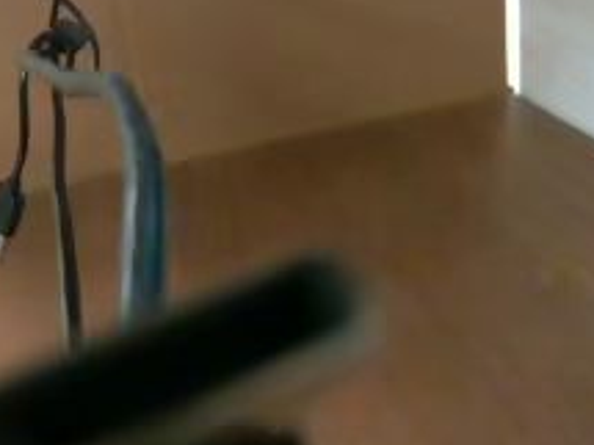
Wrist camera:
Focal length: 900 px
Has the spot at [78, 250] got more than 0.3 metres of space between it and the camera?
yes
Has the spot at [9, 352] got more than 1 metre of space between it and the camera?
no
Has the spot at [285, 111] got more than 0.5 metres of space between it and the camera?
yes
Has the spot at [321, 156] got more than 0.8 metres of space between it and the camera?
yes
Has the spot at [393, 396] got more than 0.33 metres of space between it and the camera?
yes
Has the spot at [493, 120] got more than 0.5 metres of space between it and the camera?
yes
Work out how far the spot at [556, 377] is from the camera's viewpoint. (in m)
It's 0.630 metres away.
